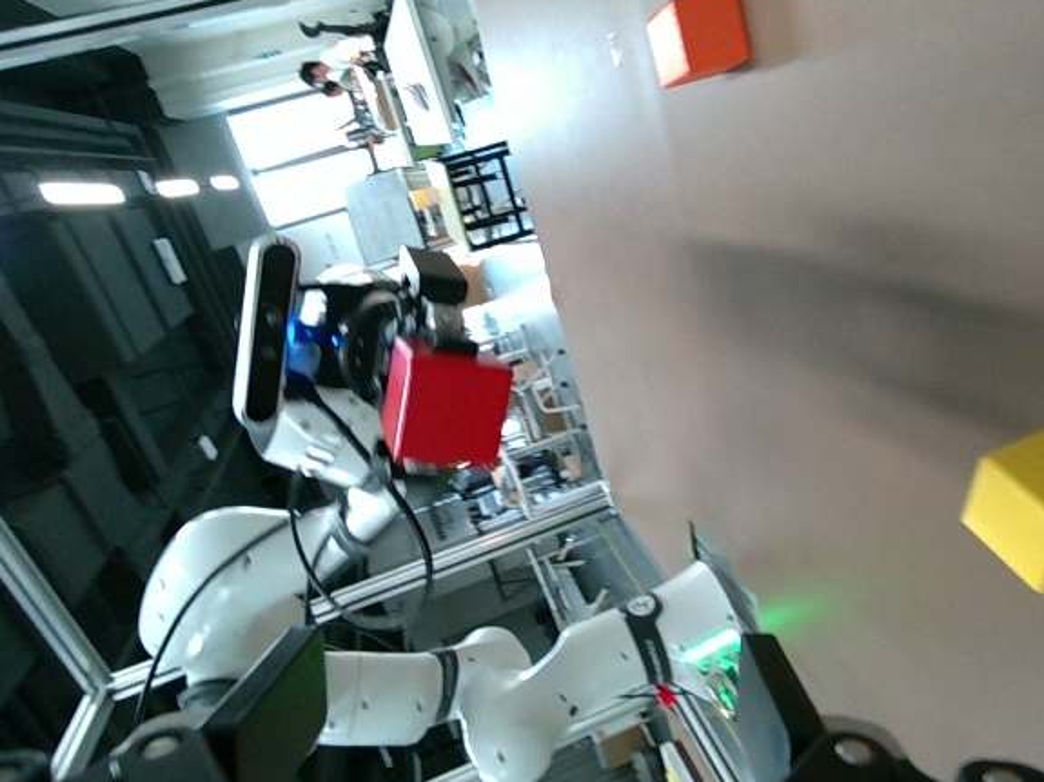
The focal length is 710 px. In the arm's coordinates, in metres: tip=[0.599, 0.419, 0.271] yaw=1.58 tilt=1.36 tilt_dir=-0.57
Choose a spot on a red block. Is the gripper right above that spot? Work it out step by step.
Red block: pixel (699, 40)
Spot straight below the gripper: right of the picture
Error right in the picture ≈ -0.342 m
Error up in the picture ≈ -0.129 m
Picture right, in the arm's axes = (cos(yaw), sin(yaw)) = (cos(1.58), sin(1.58)) = (-0.009, 1.000)
Picture up, in the arm's axes = (-sin(yaw), cos(yaw)) = (-1.000, -0.009)
Move = error right · picture right + error up · picture up = -0.342 · (-0.009, 1.000) + (-0.129) · (-1.000, -0.009) = (0.132, -0.341) m
Goal = tip + move = (0.599, 0.419) + (0.132, -0.341) = (0.731, 0.078) m
Length of the move = √(0.132² + (-0.341)²) = 0.366 m
Lined up (within 0.02 m)? 0.366 ≥ 0.02, so no
